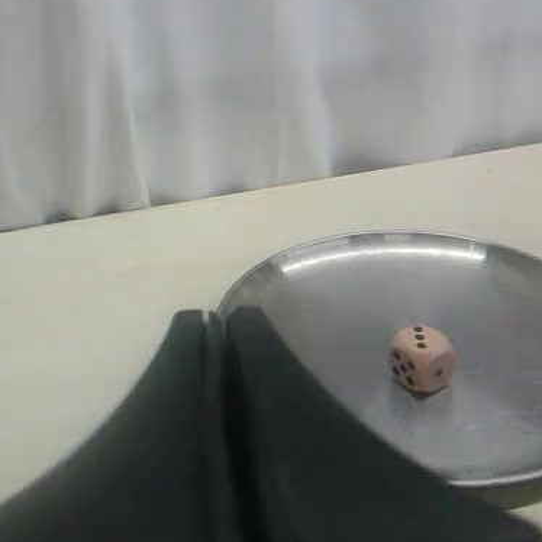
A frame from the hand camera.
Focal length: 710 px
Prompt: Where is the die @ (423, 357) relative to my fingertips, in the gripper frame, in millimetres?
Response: It's 113 millimetres to the right, 149 millimetres down and 243 millimetres forward.

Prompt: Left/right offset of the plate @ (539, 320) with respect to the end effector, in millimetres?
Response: About 205 millimetres to the right, I think.

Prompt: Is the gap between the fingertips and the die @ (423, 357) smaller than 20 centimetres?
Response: No

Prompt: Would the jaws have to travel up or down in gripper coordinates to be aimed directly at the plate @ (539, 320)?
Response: Move down.

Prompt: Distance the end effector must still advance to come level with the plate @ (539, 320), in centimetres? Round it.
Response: Looks like 30 centimetres.

